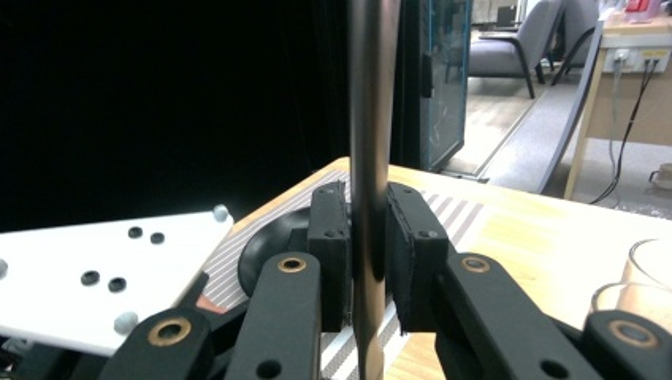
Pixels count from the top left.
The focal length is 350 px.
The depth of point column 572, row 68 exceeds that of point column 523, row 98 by 0.48 m.
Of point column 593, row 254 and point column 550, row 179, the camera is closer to point column 593, row 254.
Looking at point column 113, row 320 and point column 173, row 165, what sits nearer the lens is point column 113, row 320.
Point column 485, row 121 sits 2.65 m from the camera.
